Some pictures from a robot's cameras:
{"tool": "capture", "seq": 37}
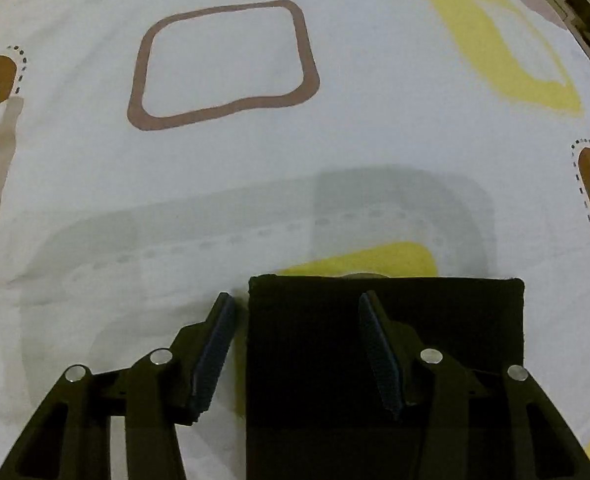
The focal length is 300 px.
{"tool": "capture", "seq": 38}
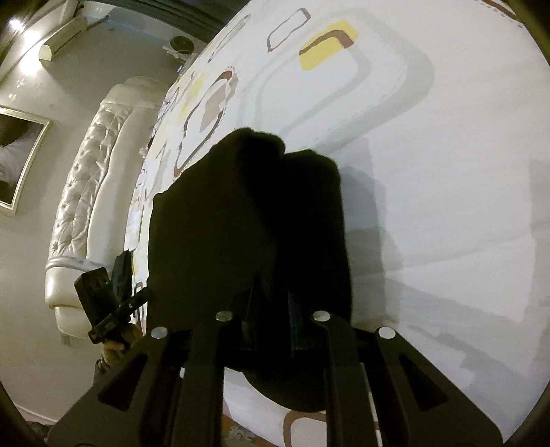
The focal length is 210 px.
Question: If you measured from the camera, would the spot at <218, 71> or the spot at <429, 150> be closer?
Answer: spot at <429, 150>

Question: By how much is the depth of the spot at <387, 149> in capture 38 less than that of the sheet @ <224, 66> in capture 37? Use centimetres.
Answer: 2.3

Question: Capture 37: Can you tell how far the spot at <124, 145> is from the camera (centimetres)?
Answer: 13.1

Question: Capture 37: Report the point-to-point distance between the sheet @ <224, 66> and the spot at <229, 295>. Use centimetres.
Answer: 12.4

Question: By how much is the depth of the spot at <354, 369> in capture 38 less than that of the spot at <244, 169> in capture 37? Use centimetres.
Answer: 8.7

